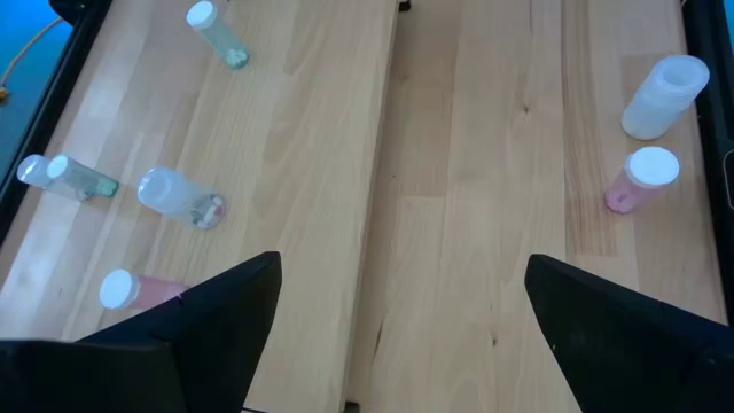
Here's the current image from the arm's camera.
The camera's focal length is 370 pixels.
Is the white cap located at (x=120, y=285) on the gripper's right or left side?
That's left.

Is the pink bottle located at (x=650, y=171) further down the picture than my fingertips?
No.

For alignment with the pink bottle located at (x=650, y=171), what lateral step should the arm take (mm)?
165 mm to the right or so.

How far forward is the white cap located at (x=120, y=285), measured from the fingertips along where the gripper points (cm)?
Approximately 12 cm.

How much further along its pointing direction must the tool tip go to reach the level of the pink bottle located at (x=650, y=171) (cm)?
13 cm more.

